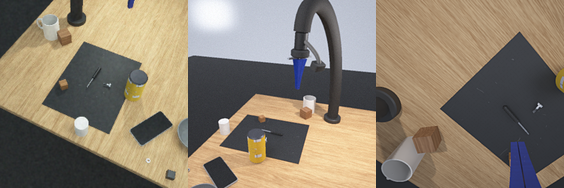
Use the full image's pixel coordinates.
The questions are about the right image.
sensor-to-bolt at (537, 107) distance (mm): 373
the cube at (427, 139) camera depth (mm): 409
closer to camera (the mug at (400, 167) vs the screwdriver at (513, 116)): screwdriver
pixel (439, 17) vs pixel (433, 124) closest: pixel (439, 17)
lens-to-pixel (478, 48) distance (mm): 359
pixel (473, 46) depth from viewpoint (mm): 360
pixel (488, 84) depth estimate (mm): 383
